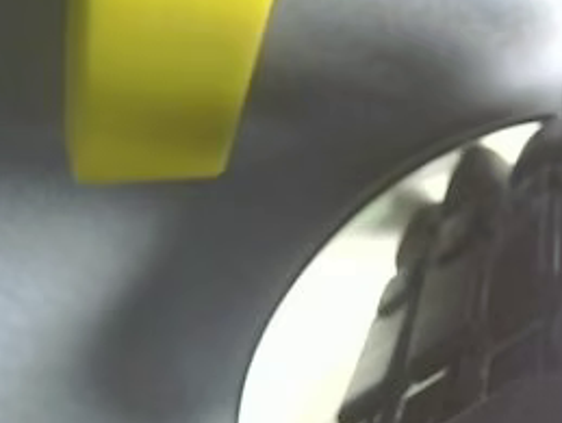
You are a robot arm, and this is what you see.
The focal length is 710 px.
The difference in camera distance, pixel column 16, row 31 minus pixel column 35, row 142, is -0.8 in.
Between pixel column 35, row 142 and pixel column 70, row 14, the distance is 1.4 in.
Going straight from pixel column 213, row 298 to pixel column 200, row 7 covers 4.6 in.
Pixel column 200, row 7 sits 4.6 in from the camera.
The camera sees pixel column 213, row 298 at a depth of 8.6 in.
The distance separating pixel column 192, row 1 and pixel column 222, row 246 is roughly 3.6 in.
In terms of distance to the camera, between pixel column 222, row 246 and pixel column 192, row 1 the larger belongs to pixel column 222, row 246.
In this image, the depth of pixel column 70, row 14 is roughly 4.8 in.
